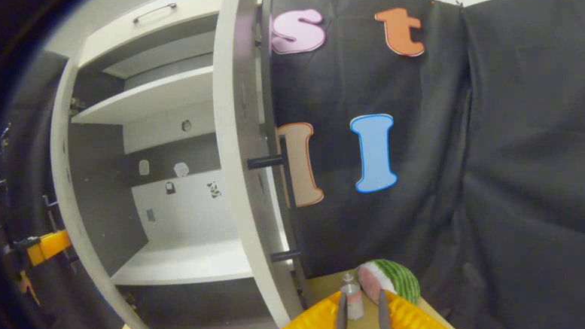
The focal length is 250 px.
> How far away from the viewer does the spot at pixel x=389, y=198 sit? Report lengths in centimetres.
58.8
> Tell me the distance from the camera to the spot at pixel x=308, y=217. Report lengths in centimetres.
60.2
> Which is closer to the camera if you compare the spot at pixel x=478, y=184 and the spot at pixel x=263, y=28?
spot at pixel x=263, y=28
> I'd like the distance from the camera to the spot at pixel x=295, y=132. Report lengths in centimetres.
56.0
> Looking at this photo, what's the depth of the spot at pixel x=522, y=105? Report lengths in centimetres.
35.3
